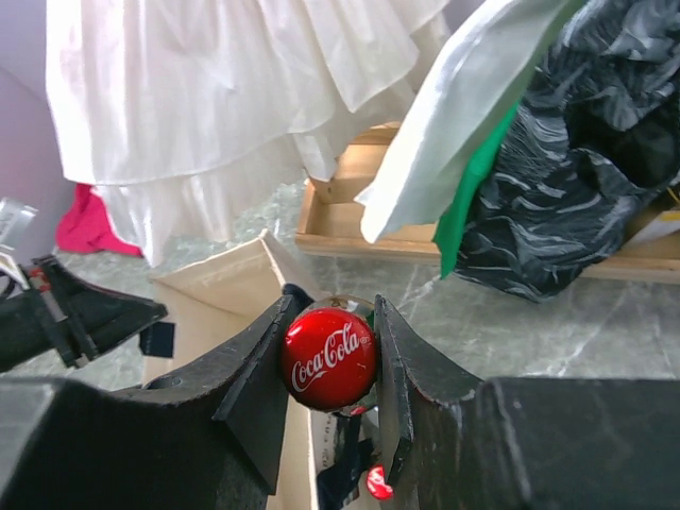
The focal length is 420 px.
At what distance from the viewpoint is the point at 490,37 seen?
0.908 feet

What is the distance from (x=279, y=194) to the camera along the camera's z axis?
0.77 m

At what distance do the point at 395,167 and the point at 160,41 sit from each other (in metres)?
0.22

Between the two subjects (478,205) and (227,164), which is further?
(227,164)

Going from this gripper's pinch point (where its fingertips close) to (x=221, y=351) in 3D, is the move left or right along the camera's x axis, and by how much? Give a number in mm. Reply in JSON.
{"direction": "left", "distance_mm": 23}

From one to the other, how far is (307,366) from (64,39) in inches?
13.74

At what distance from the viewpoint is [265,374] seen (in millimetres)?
79

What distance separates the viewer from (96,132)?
347mm

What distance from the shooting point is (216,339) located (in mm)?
531

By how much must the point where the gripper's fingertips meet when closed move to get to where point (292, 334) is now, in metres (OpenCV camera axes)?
(-0.009, 0.003, -0.040)

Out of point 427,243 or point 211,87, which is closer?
point 211,87

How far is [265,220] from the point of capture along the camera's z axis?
755 millimetres

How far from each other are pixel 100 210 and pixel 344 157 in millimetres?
501

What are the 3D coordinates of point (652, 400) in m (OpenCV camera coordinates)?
(0.025, 0.012, 0.034)

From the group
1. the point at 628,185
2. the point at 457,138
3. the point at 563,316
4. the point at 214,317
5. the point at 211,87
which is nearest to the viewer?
the point at 628,185

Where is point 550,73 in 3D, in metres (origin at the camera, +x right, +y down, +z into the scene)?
(0.119, -0.105, 0.242)

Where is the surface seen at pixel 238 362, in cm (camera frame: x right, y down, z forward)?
(-2.2, 2.2, 8.5)

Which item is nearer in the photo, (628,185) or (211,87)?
(628,185)

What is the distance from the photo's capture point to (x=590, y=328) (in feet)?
1.89

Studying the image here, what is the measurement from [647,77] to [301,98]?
0.30 m

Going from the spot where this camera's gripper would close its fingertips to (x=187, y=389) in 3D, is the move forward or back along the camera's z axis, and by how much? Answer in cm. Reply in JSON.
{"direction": "back", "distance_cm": 11.6}

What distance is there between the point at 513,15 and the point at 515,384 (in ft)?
1.00

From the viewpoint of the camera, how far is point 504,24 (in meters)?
0.27

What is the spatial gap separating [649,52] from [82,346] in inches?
18.75

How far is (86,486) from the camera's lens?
2.9 cm

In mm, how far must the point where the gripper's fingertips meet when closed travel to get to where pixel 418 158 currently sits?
229

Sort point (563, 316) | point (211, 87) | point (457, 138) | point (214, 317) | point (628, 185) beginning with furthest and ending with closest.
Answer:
1. point (563, 316)
2. point (214, 317)
3. point (211, 87)
4. point (457, 138)
5. point (628, 185)
